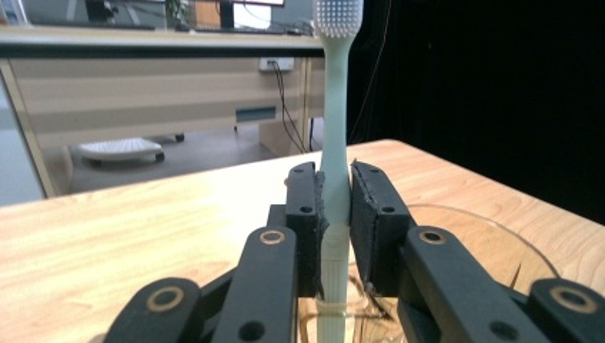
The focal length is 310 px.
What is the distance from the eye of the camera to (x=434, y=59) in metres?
1.260

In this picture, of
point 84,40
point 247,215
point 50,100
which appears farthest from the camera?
point 50,100

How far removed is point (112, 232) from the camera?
29.3 cm

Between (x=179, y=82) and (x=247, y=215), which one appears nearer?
(x=247, y=215)

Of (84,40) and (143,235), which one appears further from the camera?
(84,40)

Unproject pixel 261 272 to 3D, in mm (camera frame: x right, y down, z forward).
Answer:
(-8, 20, 60)

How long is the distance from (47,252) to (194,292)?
291mm

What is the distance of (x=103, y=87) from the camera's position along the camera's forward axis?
1189 millimetres

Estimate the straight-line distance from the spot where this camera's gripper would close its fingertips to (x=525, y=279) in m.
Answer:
0.103

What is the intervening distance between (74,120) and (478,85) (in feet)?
4.964

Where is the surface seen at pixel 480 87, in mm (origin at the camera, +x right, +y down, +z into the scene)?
(624, -295, 1082)

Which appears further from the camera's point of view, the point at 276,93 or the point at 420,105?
the point at 276,93

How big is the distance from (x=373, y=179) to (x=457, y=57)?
1.271m

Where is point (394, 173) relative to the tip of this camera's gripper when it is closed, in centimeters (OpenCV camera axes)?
(12.2, -0.5, 32.9)

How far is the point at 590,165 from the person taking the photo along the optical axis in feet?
2.694

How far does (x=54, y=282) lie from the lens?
0.235m

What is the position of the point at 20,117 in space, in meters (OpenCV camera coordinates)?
(-1.021, -0.195, 1.113)

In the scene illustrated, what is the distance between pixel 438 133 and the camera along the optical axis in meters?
1.282

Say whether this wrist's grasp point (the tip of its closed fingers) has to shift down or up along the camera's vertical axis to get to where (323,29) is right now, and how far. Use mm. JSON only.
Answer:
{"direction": "up", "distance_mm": 52}

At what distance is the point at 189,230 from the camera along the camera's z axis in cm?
30.1

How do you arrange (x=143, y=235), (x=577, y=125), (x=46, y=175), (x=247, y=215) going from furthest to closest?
1. (x=46, y=175)
2. (x=577, y=125)
3. (x=247, y=215)
4. (x=143, y=235)

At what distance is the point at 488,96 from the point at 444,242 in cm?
119.0

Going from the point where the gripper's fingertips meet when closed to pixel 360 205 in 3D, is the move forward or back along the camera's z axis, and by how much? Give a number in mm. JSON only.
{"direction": "back", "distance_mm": 21}

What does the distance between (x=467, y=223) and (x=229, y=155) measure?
1902mm

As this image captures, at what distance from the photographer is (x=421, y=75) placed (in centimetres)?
133.9

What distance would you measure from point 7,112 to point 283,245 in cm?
145.0

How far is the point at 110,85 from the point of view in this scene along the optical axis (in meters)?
1.196
